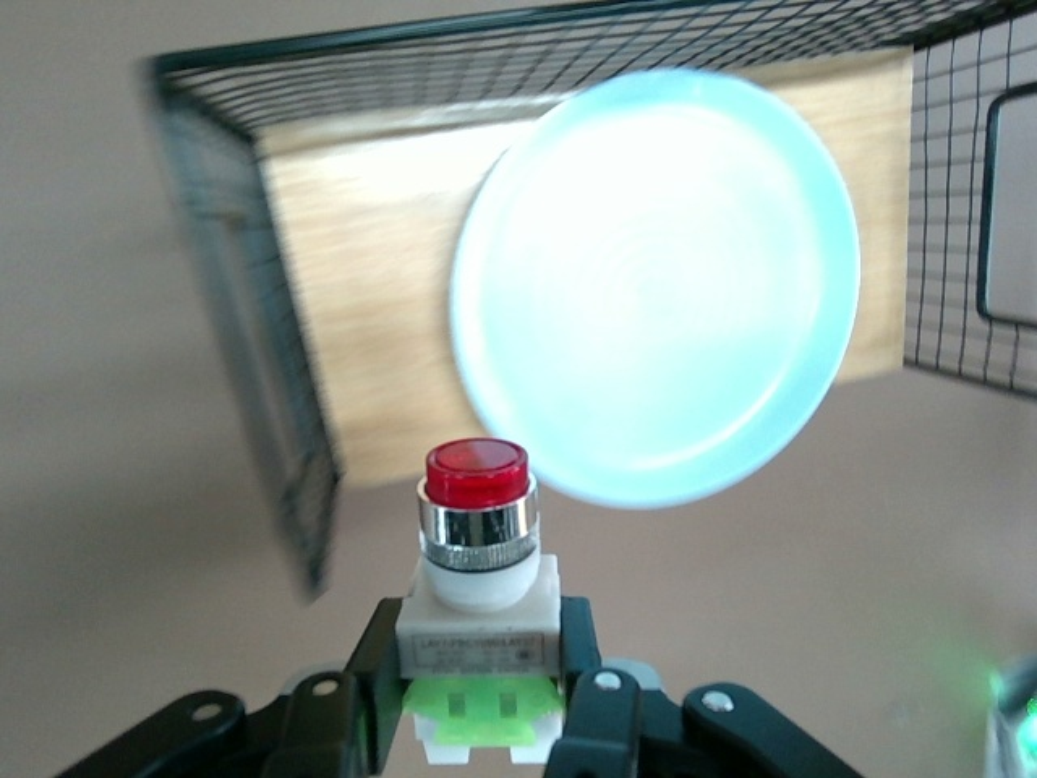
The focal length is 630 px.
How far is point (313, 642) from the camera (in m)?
0.481
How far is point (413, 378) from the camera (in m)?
0.270
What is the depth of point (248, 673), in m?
0.477
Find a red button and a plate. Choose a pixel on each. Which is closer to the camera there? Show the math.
Red button: at (473, 474), depth ≈ 13.2 cm
Plate: at (657, 276), depth ≈ 28.4 cm
Depths: 13.2 < 28.4
Answer: red button
